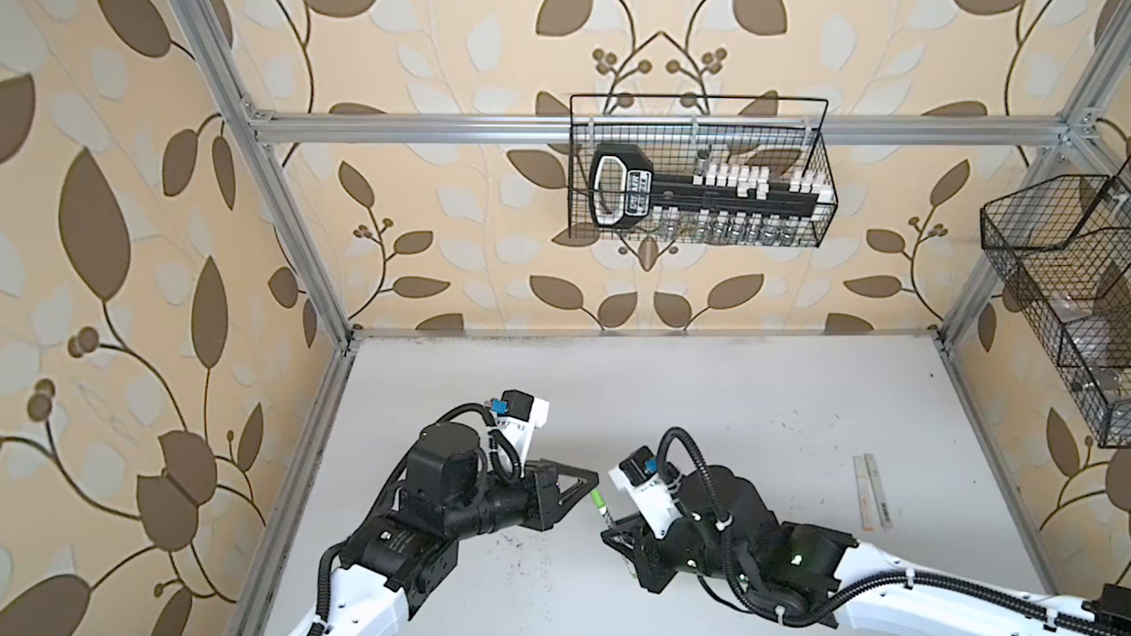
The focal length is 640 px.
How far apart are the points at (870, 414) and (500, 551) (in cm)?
67.1
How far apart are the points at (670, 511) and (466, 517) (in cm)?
21.9
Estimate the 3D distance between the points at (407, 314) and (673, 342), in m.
0.528
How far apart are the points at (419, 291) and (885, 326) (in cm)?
91.0
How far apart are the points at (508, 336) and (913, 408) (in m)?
0.754
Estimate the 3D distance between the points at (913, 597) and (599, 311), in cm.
85.0
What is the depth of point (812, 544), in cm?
58.2
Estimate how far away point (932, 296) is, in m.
1.201
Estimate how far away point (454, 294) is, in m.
1.213
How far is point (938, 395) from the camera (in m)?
1.148
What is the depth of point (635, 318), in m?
1.256
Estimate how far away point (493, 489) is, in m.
0.651
